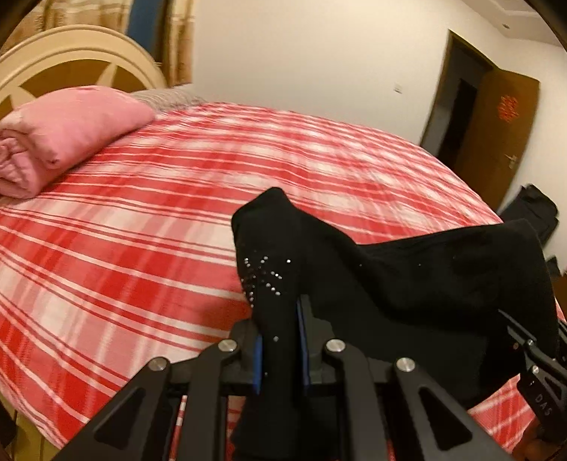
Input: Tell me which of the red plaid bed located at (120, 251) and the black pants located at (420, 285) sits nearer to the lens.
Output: the black pants
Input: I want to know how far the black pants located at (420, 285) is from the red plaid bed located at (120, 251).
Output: 0.306 metres
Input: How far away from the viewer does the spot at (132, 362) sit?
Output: 0.139 metres
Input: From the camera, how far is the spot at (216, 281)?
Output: 0.222 metres
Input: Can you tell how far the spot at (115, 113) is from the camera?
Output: 0.461 metres
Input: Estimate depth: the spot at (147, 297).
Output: 0.188 metres
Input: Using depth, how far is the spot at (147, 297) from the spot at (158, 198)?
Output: 0.189 metres
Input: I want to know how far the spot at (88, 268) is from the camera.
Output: 0.193 metres
